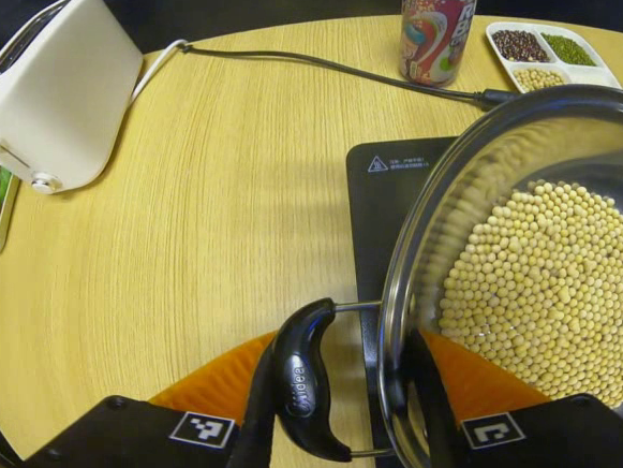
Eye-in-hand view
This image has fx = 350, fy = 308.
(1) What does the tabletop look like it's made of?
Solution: It looks like light-coloured wood or a wood-grain laminate.
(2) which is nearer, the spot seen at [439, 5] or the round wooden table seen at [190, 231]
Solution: spot seen at [439, 5]
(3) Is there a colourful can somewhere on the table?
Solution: Yes, there is.
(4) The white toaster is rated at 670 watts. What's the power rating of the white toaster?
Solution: 670 watts
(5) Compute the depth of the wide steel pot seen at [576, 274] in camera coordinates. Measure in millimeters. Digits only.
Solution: 154
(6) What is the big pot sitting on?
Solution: The pot is sitting on a flat black cooktop.
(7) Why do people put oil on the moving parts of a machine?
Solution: Oil reduces friction, so the parts move smoothly and wear out more slowly.
